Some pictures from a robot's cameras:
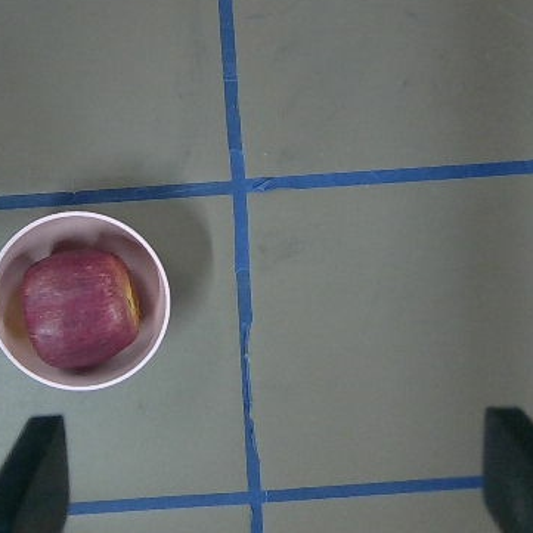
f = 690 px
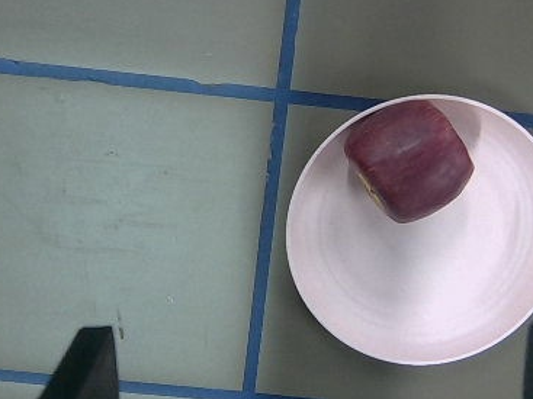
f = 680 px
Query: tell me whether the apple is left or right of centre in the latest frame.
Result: right
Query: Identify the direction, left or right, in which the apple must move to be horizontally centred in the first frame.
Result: right
